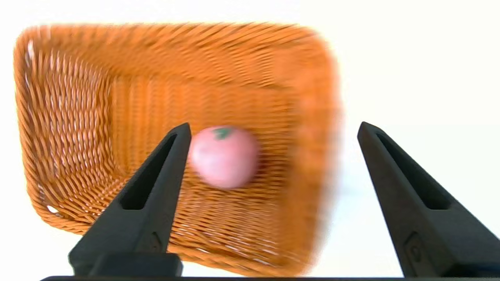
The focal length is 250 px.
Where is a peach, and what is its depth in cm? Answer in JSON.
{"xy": [224, 157], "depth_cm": 23.3}
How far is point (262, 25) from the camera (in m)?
0.192
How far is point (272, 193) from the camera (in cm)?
27.3
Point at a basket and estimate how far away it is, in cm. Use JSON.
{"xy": [78, 128], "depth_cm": 28.8}
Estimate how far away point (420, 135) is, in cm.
24.1
